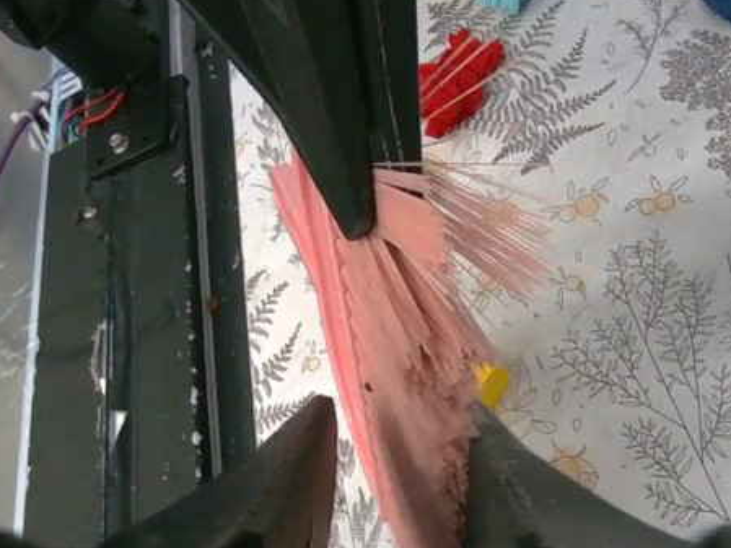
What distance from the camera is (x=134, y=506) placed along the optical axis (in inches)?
15.00

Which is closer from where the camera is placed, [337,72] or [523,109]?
[337,72]

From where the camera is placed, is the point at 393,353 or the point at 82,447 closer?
the point at 393,353

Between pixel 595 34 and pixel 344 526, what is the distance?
29.7 cm

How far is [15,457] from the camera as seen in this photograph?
0.430 meters

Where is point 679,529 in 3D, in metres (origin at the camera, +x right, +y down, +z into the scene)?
(0.125, 0.101, 0.267)

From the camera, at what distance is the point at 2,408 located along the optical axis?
45.6 cm

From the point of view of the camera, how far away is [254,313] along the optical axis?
1.337 ft

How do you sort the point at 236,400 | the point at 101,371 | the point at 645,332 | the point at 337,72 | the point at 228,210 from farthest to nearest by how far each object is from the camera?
the point at 228,210 > the point at 101,371 > the point at 236,400 > the point at 645,332 > the point at 337,72

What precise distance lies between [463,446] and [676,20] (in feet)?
1.129

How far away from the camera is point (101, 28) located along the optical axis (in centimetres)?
51.6

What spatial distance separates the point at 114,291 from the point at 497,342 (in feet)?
0.848

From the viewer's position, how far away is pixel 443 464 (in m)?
0.123

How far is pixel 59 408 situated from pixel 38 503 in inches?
2.26

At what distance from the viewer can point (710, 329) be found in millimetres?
297

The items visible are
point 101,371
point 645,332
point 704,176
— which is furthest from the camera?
point 101,371

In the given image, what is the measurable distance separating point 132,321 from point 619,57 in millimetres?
324

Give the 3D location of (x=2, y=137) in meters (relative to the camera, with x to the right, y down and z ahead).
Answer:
(-0.301, -0.112, 0.606)

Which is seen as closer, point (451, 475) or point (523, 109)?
point (451, 475)

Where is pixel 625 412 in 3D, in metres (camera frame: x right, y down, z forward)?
(0.113, 0.060, 0.296)

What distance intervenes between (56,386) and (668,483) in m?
0.359

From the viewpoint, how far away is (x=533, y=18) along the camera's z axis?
1.385ft

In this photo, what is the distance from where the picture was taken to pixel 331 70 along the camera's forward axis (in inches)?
4.22
